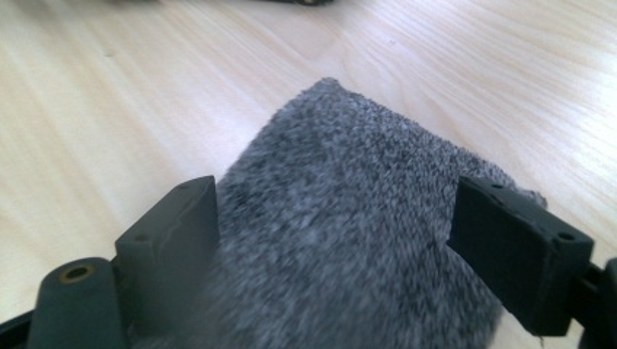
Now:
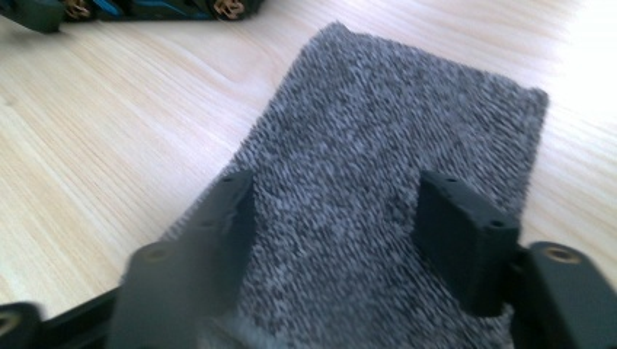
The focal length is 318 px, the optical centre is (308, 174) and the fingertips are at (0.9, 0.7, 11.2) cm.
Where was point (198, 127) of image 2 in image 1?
[273, 94]
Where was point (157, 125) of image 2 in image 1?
[237, 88]
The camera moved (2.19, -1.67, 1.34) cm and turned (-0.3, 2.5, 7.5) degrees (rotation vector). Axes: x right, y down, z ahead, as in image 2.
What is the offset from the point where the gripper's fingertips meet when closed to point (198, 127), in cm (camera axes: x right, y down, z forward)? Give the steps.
Match in image 1: (273, 94)
Lens distortion: small
Without the rotation = (273, 94) rotated by (0.3, -2.5, -7.5) degrees = (249, 98)
Shift in x = 249 − 198 = 51 px
Pixels from centre = 249 − 308 = -59 px
Depth = (focal length × move right − pixels from centre × move ahead) / shift = (318 × 2.19 − (-59) × 1.34) / 51 = (696.42 − (-79.06)) / 51 = 775.48 / 51 = 15.2 cm
Right of the camera = (x − centre x) × depth / focal length = (198 − 308) × 15.2 / 318 = -5.3 cm
Down from the camera = (y − centre y) × depth / focal length = (127 − 174) × 15.2 / 318 = -2.2 cm
From the fingertips = (right, down, depth) − fingertips = (-5.3, -2.2, 15.2) − (0.9, 0.7, 11.2) = (-6.2, -2.9, 4.0) cm
Between the fingers? no
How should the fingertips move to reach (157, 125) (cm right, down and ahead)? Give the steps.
Match in image 1: (237, 88)
Lens distortion: small
Without the rotation = (237, 88) rotated by (0.3, -2.5, -7.5) degrees = (211, 96)
Shift in x = 211 − 157 = 54 px
Pixels from centre = 211 − 308 = -97 px
Depth = (focal length × move right − pixels from centre × move ahead) / shift = (318 × 2.19 − (-97) × 1.34) / 54 = (696.42 − (-129.98)) / 54 = 826.4 / 54 = 15.3 cm
Right of the camera = (x − centre x) × depth / focal length = (157 − 308) × 15.3 / 318 = -7.3 cm
Down from the camera = (y − centre y) × depth / focal length = (125 − 174) × 15.3 / 318 = -2.4 cm
From the fingertips = (right, down, depth) − fingertips = (-7.3, -2.4, 15.3) − (0.9, 0.7, 11.2) = (-8.2, -3.1, 4.1) cm
Between the fingers? no
